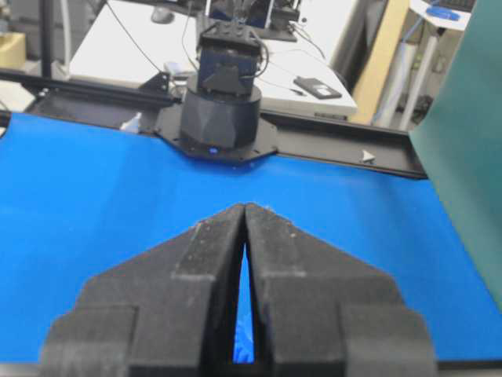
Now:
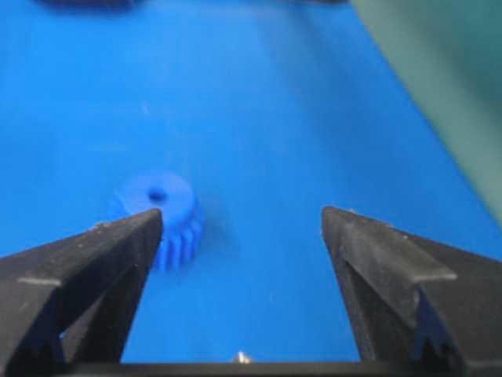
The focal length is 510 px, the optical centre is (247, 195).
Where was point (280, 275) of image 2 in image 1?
out of view
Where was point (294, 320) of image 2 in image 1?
out of view
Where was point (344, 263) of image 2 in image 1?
on the gripper
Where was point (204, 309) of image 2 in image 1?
out of view
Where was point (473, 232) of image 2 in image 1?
out of view
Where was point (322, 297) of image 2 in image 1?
out of view
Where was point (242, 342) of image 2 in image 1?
out of view
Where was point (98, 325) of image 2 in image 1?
on the gripper
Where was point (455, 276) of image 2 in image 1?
on the gripper
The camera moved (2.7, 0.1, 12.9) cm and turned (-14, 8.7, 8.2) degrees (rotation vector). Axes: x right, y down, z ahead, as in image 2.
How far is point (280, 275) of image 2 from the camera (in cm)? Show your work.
Match in image 1: out of view, so can't triangulate
Estimated depth: about 35.9 cm
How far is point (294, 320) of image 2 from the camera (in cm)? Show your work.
Match in image 1: out of view, so can't triangulate
Estimated depth: about 33.3 cm
